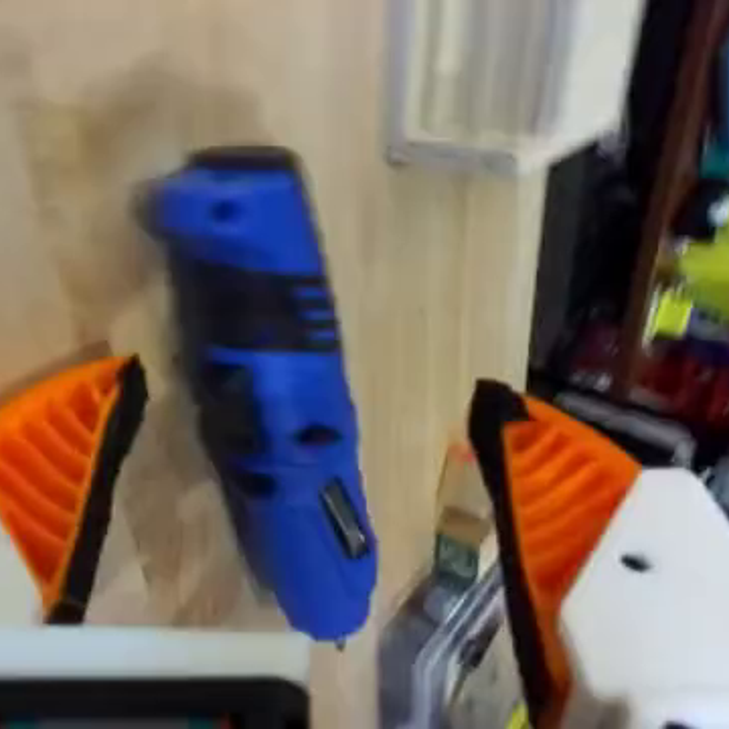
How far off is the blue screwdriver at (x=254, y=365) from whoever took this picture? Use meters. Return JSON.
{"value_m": 0.211}
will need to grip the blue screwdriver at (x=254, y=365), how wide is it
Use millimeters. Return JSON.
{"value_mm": 47}
